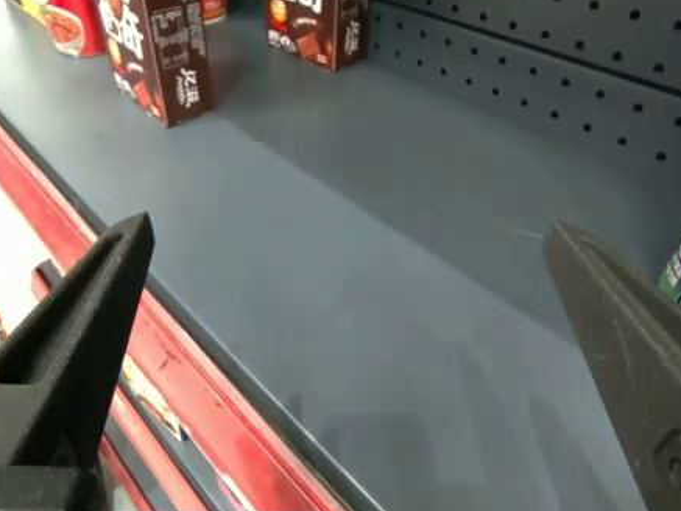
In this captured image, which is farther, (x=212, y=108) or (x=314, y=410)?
(x=212, y=108)

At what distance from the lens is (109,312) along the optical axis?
9.3 centimetres

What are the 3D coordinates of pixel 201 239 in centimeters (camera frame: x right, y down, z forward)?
(-7.7, -0.9, 28.0)

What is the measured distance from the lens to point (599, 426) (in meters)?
0.22

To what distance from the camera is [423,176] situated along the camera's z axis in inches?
12.70

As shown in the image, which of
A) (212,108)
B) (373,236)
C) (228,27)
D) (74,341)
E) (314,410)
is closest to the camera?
(74,341)

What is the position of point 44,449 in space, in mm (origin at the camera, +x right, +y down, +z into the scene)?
(-41, 27, 68)

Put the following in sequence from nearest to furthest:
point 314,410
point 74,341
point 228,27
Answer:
point 74,341 < point 314,410 < point 228,27

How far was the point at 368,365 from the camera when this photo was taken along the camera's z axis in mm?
232

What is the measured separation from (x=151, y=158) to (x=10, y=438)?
290mm

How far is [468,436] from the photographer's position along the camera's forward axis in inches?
8.34

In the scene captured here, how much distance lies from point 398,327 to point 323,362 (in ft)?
0.13

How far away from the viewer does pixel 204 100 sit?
0.36 metres

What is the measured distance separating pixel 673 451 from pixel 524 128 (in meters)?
0.32

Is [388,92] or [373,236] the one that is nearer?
[373,236]

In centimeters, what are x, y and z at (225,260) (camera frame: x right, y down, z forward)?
(-6.2, 0.3, 27.0)

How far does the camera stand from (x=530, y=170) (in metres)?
0.33

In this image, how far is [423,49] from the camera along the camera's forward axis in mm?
413

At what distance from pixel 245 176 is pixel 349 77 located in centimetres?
15.6

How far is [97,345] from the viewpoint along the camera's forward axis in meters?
0.09

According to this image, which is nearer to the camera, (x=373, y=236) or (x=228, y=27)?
(x=373, y=236)

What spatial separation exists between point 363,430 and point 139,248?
0.14 meters

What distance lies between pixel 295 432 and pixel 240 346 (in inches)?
1.88
